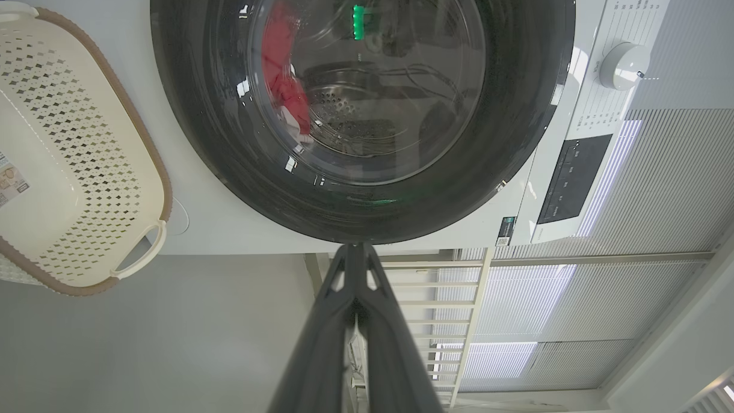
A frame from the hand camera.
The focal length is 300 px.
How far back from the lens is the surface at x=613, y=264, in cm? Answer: Roughly 149.0 cm.
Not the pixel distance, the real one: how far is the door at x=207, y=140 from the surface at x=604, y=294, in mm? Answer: About 2086 mm apart.
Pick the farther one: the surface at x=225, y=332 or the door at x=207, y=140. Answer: Looks like the surface at x=225, y=332.
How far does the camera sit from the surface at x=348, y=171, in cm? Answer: About 43.9 cm from the camera.
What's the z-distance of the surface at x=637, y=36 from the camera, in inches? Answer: 12.3 in from the camera.
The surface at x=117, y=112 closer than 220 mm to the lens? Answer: no
